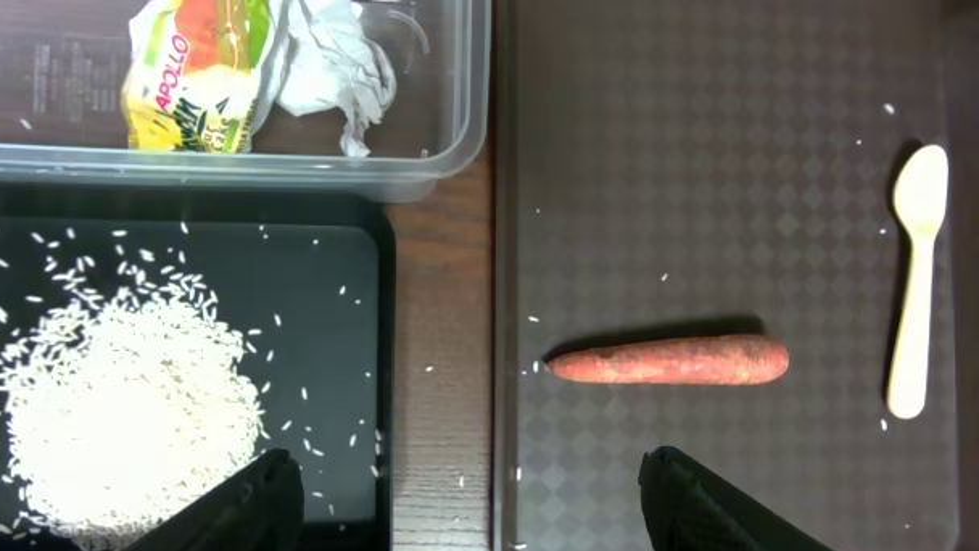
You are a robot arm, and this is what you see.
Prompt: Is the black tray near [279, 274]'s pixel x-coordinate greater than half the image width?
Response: No.

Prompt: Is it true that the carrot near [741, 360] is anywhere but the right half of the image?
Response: No.

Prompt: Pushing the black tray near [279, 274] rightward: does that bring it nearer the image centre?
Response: Yes.

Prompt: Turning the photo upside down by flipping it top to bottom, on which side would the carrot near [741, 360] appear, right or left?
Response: Right.

